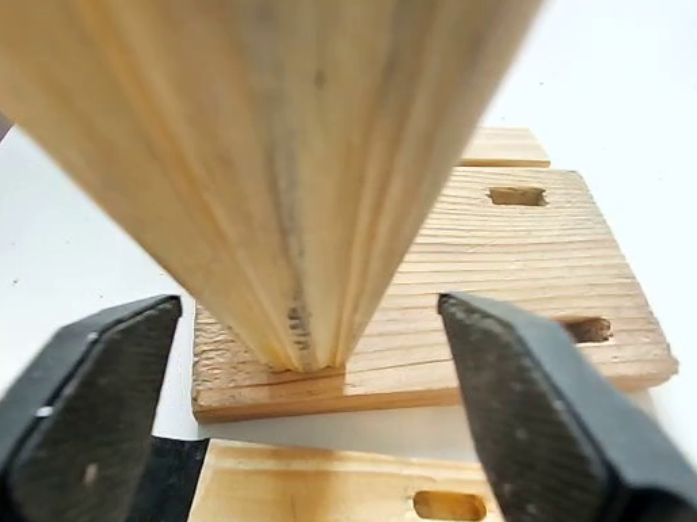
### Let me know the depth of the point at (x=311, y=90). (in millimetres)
42 mm

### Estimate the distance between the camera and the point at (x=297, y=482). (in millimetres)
139 mm

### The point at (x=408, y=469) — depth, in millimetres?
144 mm

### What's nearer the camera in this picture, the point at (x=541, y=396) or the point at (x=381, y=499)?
The point at (x=541, y=396)

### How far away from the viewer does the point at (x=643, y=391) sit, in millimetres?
197 mm

